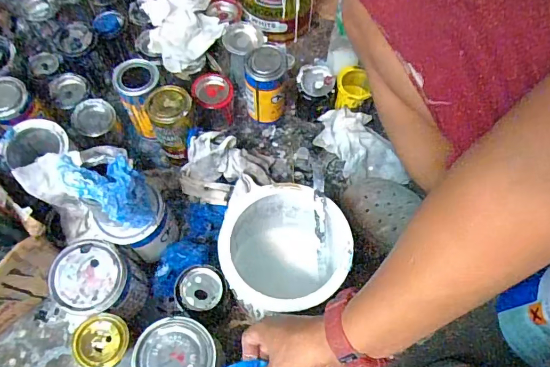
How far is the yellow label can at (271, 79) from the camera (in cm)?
75.3
